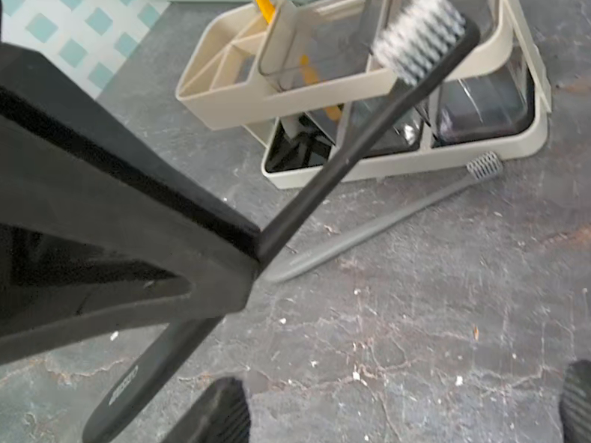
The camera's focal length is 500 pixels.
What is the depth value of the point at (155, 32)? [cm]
The camera is 75.1 cm from the point at (155, 32).
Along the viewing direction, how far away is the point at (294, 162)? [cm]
Maybe 42.0 cm.
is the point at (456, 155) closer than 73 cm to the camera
Yes
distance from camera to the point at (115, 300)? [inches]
Depth: 5.7 in.
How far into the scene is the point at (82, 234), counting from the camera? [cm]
It's 12.5 cm away.
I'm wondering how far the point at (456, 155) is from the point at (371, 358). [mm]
I'd say 131 mm.
